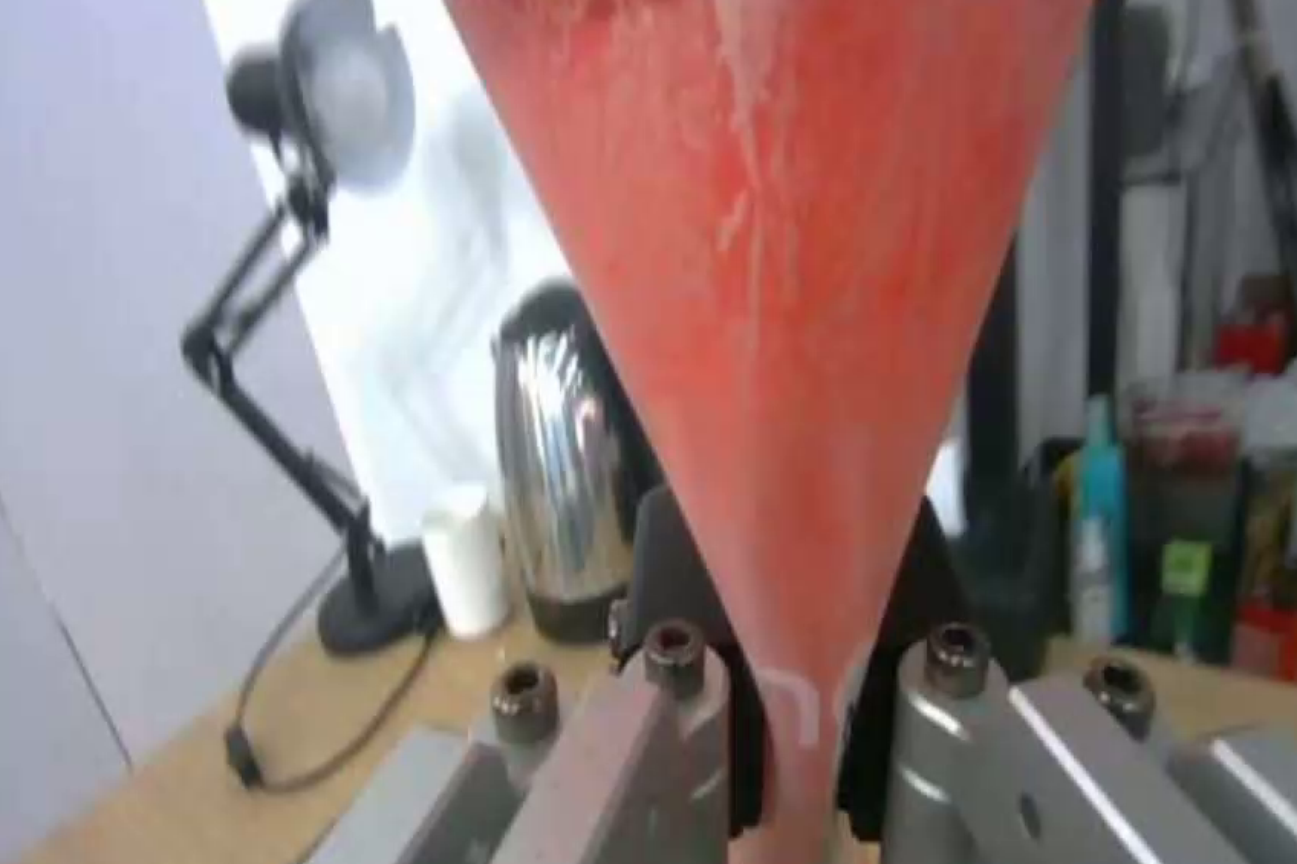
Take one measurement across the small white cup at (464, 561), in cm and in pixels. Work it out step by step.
Actual span ≈ 6.1 cm
Edges: (432, 571), (502, 550)
Apparent span = √((502 − 432)² + (571 − 550)²) = 73 px
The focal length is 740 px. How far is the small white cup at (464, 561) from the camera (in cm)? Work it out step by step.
Distance = focal length × actual span ÷ apparent span = 740 × 6.1 ÷ 73 = 61.8 cm
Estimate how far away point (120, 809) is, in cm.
54.4
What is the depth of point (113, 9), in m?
0.82
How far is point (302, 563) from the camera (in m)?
1.06
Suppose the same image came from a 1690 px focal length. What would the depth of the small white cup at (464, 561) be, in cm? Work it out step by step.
Distance = focal length × actual span ÷ apparent span = 1690 × 6.1 ÷ 73 = 141.2 cm
